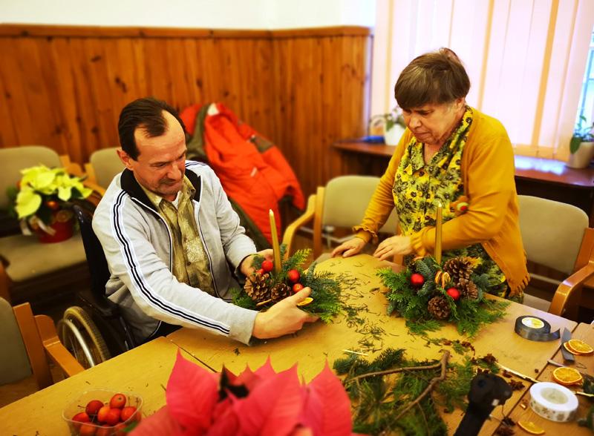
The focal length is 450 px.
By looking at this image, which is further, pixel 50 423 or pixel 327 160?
pixel 327 160

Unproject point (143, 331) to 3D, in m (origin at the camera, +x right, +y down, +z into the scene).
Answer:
(-0.52, 0.39, 1.55)

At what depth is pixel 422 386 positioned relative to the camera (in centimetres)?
101

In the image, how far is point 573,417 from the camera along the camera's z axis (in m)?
0.95

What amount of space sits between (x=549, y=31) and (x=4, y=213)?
11.3 feet

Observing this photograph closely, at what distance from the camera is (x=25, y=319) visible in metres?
1.31

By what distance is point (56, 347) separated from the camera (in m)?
1.36

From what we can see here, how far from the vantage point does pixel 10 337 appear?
4.26 ft

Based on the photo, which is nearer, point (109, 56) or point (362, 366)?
point (362, 366)

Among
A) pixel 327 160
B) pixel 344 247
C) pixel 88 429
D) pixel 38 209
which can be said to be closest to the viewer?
pixel 88 429

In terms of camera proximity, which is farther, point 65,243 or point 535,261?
point 65,243

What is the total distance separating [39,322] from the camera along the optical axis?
137 cm

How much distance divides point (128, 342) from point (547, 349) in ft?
4.00

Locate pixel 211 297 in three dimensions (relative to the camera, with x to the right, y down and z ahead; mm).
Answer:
(-243, 227, 1290)

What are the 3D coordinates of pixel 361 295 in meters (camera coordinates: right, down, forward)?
(0.21, 0.25, 1.48)

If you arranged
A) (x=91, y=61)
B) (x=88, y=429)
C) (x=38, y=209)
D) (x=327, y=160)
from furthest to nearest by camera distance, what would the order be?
(x=327, y=160) → (x=91, y=61) → (x=38, y=209) → (x=88, y=429)

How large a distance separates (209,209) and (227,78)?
8.44 feet

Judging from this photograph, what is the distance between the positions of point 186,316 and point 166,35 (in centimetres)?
288

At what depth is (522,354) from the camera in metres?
1.16

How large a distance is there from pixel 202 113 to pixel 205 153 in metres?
0.37

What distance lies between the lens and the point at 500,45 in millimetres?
2838

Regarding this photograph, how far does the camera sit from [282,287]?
4.37 ft

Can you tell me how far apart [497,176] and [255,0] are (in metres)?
3.22
